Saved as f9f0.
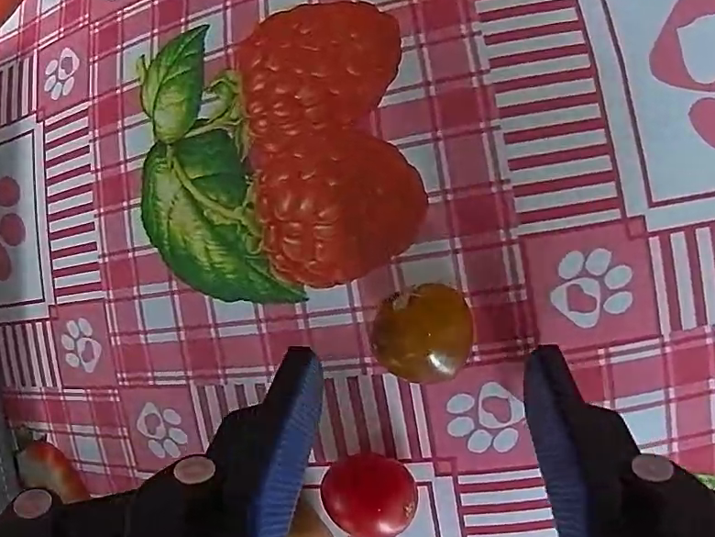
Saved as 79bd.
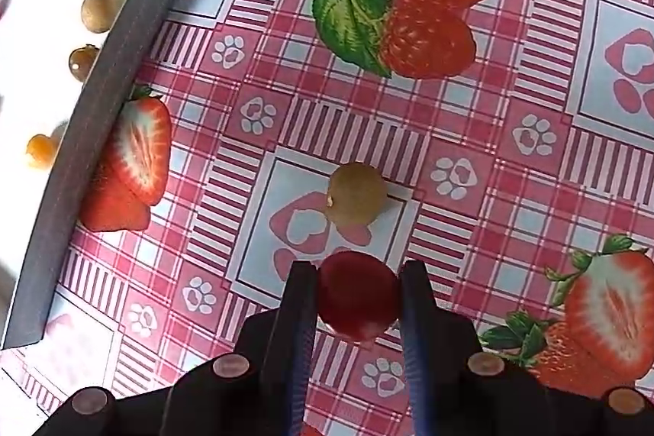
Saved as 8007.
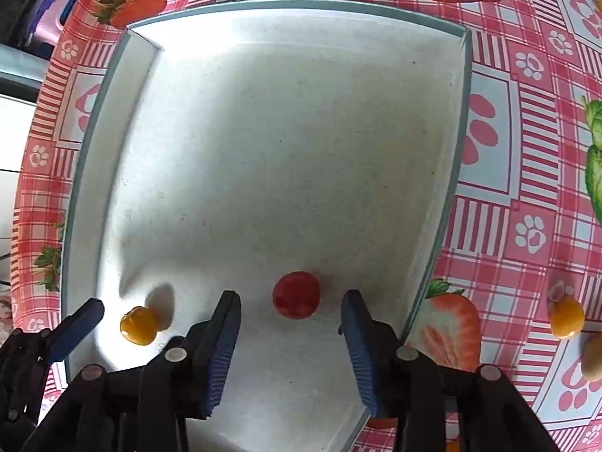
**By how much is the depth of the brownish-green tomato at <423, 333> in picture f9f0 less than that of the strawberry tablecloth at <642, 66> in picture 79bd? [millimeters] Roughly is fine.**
72 mm

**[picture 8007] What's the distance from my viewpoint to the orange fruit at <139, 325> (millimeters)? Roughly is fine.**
148 mm

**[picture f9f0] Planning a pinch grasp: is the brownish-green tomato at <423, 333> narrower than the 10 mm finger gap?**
no

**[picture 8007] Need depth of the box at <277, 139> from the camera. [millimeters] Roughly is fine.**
143 mm

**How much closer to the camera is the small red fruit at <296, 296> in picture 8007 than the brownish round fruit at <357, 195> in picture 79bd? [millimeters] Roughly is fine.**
64 mm

